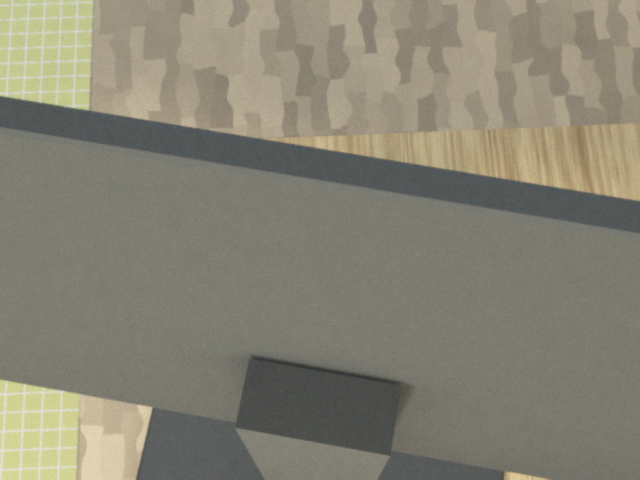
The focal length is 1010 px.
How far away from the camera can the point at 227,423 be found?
623mm

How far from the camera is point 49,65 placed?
1.504 m

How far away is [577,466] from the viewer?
47.5 centimetres

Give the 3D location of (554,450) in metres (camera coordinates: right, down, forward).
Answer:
(0.103, 0.092, 0.443)

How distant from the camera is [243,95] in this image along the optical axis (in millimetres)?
705

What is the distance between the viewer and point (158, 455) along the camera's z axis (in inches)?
24.27

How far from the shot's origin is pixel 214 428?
0.622 m

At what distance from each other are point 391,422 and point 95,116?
192 millimetres

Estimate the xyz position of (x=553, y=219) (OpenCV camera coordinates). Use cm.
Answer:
(4.4, -0.4, 19.2)

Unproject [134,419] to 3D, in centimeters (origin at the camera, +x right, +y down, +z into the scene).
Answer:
(-11.6, 11.3, 63.4)

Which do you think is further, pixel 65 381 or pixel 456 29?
pixel 456 29

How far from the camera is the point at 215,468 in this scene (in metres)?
0.614

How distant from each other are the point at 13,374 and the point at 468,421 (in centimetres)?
24.5

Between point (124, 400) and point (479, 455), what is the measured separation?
0.189 m

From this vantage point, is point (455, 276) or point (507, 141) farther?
point (507, 141)

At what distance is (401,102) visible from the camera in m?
0.703

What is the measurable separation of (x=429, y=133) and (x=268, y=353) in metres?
0.371

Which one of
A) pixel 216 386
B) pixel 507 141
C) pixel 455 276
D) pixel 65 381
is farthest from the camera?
pixel 507 141

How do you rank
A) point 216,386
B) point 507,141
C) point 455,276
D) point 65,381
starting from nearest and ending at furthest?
1. point 455,276
2. point 216,386
3. point 65,381
4. point 507,141

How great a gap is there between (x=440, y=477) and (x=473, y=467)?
0.021 metres

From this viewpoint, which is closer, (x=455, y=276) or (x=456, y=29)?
(x=455, y=276)

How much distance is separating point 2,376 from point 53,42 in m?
1.070

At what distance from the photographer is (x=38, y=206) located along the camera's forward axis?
239 mm
